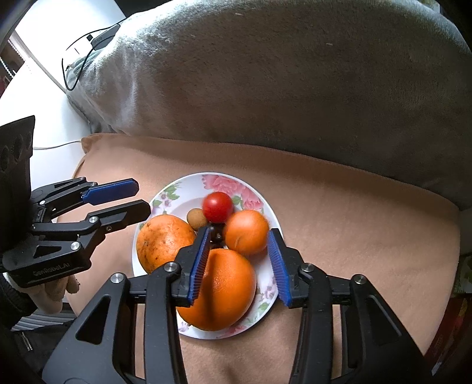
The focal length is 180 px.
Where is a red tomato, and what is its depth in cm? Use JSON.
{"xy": [217, 206], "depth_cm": 16.6}
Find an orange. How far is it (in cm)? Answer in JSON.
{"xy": [225, 297], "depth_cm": 10.7}
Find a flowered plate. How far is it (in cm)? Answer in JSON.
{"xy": [182, 195], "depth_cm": 20.6}
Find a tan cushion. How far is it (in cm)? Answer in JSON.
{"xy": [350, 220], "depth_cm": 15.4}
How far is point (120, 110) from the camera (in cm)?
22.5
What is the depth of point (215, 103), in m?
0.156
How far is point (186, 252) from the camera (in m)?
0.089
